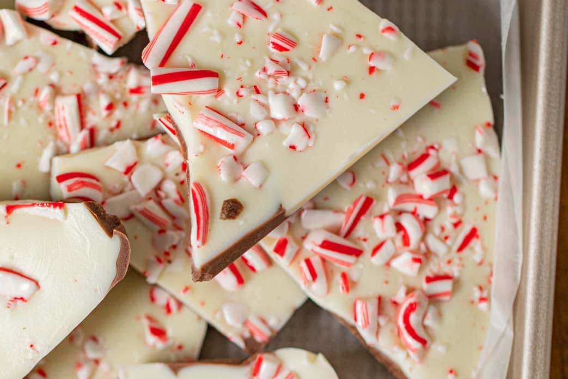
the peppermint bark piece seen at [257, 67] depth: 24 cm
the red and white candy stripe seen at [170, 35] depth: 24 cm
